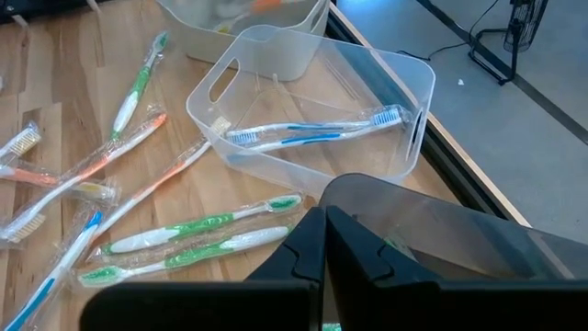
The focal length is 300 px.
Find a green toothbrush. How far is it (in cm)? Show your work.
Location: (278, 205)
Edge pixels: (102, 251), (301, 198)
Apparent span = √((301 − 102)² + (251 − 198)²) = 206 px
Physical span ≈ 18.5 cm
Distance from the camera = focal length × physical span ÷ apparent span = 300 × 18.5 ÷ 206 = 26.9 cm
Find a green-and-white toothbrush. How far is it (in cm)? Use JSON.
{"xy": [133, 97], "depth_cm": 36.5}
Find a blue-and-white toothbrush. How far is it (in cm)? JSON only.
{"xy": [50, 284], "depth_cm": 24.4}
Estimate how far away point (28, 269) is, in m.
0.258
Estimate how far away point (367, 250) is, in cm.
7.0
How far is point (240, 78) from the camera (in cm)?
32.3
